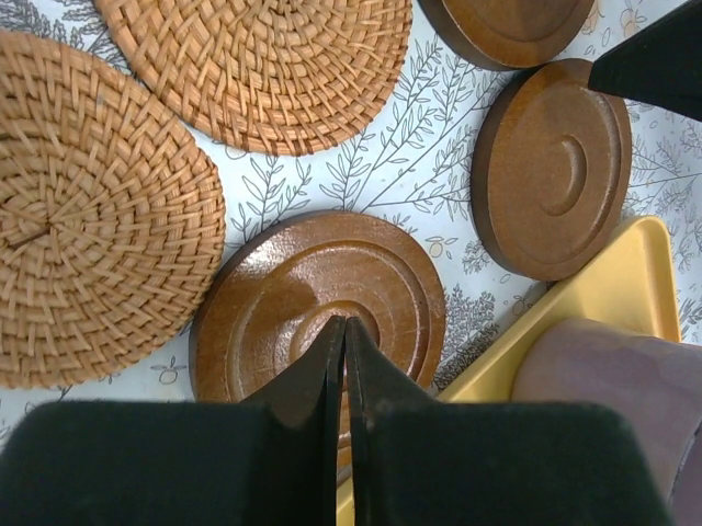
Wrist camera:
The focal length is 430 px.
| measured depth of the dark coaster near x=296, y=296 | 16 cm |
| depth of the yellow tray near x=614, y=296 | 27 cm |
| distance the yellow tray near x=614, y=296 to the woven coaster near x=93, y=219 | 29 cm |
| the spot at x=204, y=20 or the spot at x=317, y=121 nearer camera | the spot at x=204, y=20 |
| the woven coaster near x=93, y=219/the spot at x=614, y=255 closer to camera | the woven coaster near x=93, y=219 |
